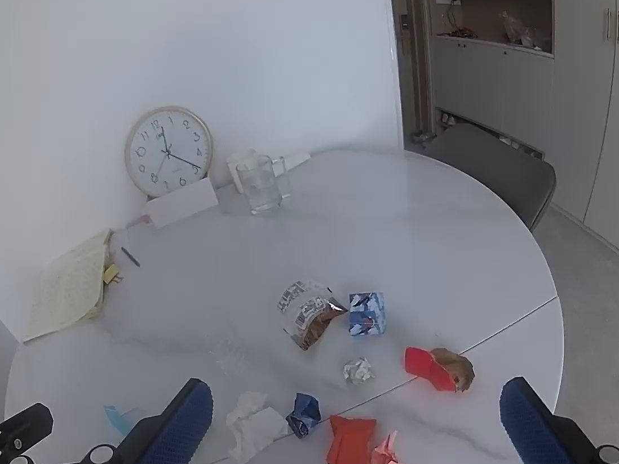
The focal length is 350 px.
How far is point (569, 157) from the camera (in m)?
1.666
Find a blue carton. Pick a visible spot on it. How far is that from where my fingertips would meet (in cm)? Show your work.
Where the fingertips would meet: pixel (358, 379), depth ≈ 12.9 cm
Blue carton: pixel (367, 305), depth ≈ 49.4 cm
Ahead = object depth - fingertip depth = 49.4 - 12.9 = 36.5 cm
Right of the fingertips ≈ 1.6 cm
Down from the fingertips ≈ -0.5 cm
Total distance = sqrt(ahead^2 + right^2 + down^2) = sqrt(36.5^2 + 1.6^2 + (-0.5)^2) = 36.5 cm
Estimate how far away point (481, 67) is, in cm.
196.7
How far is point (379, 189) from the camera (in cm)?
81.2
